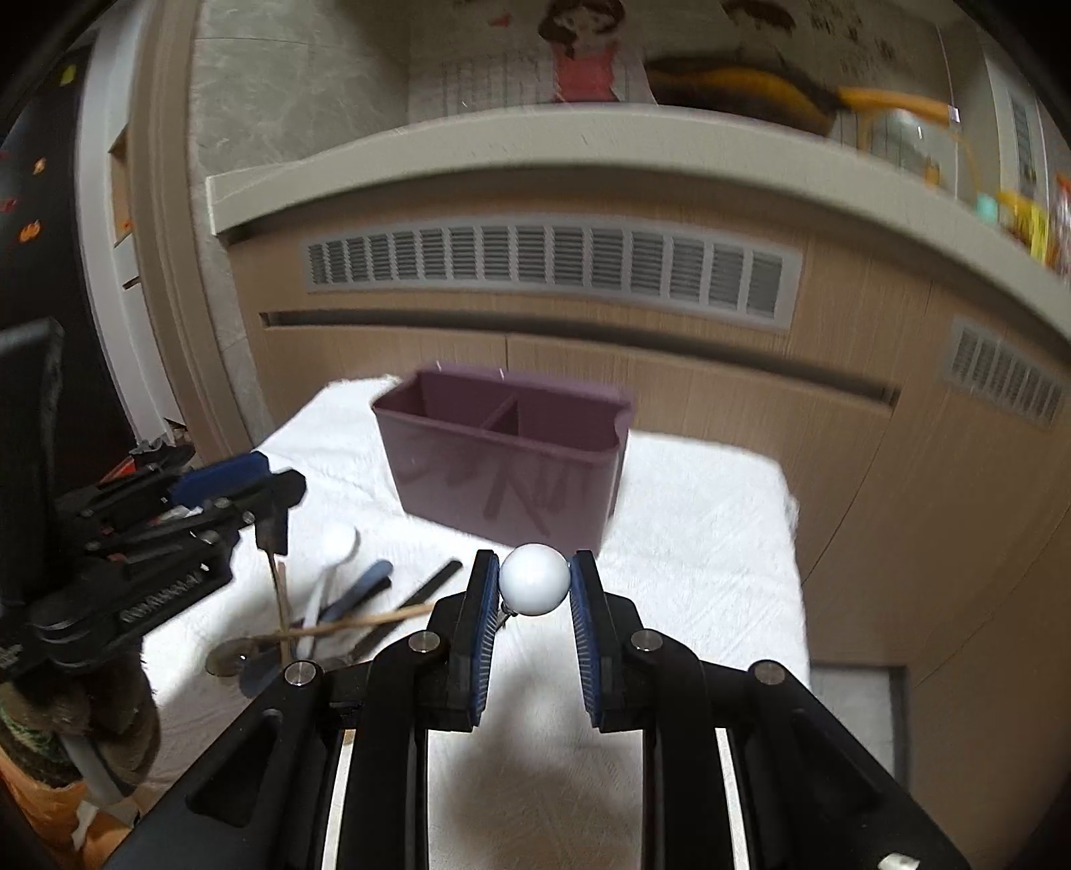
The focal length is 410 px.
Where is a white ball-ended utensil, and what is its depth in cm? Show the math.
Pixel: (533, 578)
Endpoints: (534, 543), (534, 616)
Span in pixels = 616 − 543 = 73 px
Actual span ≈ 2.1 cm
Distance from the camera = focal length × actual span / span in pixels = 410 × 2.1 / 73 = 11.8 cm
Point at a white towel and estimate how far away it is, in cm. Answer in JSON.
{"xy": [695, 520], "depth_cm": 33.1}
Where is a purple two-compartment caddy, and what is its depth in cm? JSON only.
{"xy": [502, 468], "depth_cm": 26.7}
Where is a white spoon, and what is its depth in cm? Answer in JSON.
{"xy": [335, 543], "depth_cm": 31.4}
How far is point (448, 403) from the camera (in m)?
0.345
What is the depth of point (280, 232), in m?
0.435
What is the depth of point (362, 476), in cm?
38.4
